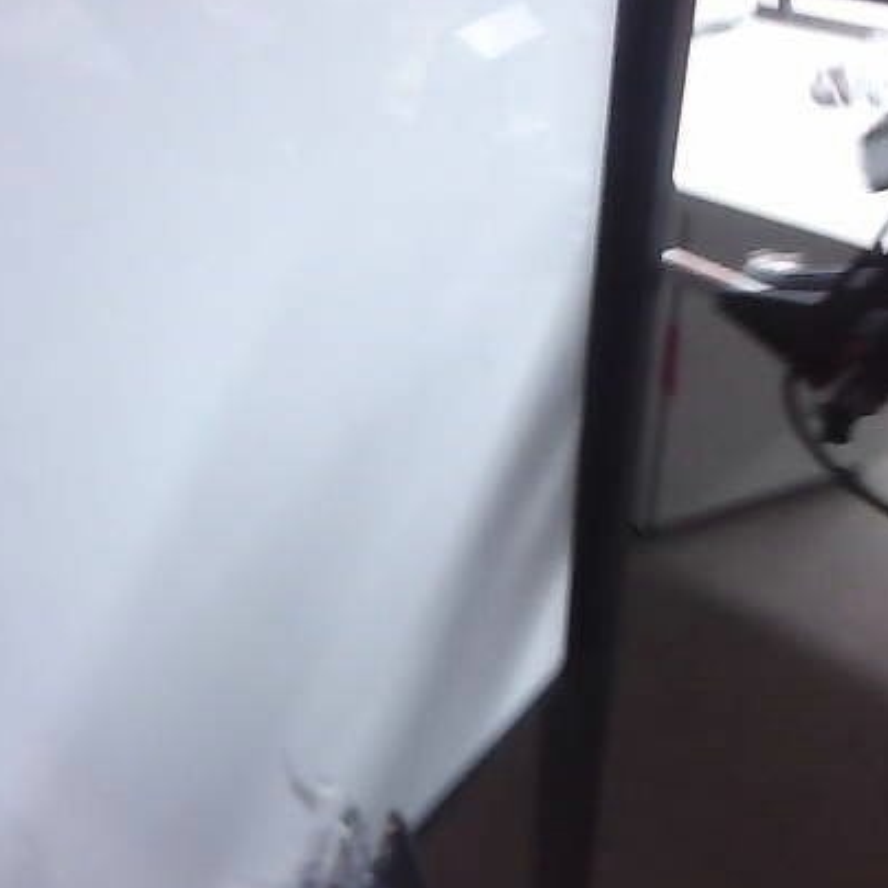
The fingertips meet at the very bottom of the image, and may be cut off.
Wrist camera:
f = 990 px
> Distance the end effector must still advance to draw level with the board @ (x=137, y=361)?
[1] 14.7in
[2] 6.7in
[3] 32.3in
2
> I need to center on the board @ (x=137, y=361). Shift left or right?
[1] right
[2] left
2
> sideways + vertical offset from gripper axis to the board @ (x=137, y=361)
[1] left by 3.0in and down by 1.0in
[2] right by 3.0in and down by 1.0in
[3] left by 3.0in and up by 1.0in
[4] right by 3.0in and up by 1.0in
1
